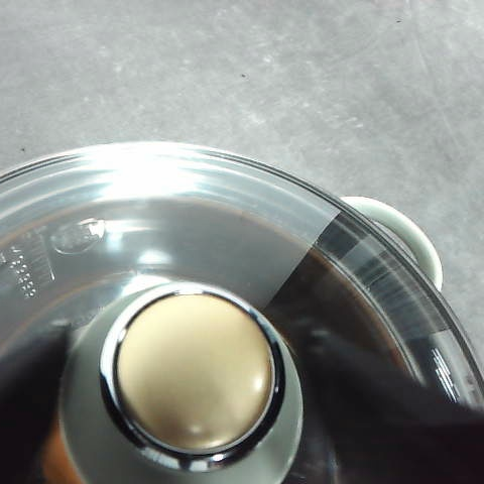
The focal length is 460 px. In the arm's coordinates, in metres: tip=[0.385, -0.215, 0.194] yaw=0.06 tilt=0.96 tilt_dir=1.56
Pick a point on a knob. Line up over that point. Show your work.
Knob: at (193, 373)
Where the gripper would land: (184, 335)
Gap right in the image ≈ 0.001 m
Gap up in the image ≈ -0.016 m
Image right, in the arm's axes = (cos(yaw), sin(yaw)) = (cos(0.06), sin(0.06)) = (0.998, 0.060)
Image up, in the arm's axes = (-sin(yaw), cos(yaw)) = (-0.060, 0.998)
Move = gap right × image right + gap up × image up = 0.001 × (0.998, 0.060) + (-0.016) × (-0.060, 0.998) = (0.002, -0.016) m
Target = tip + move = (0.385, -0.215) + (0.002, -0.016) = (0.387, -0.231) m
Length of the move = √(0.002² + (-0.016)²) = 0.016 m
Lined up before the move (within 0.02 m)? 0.016 < 0.02, so yes
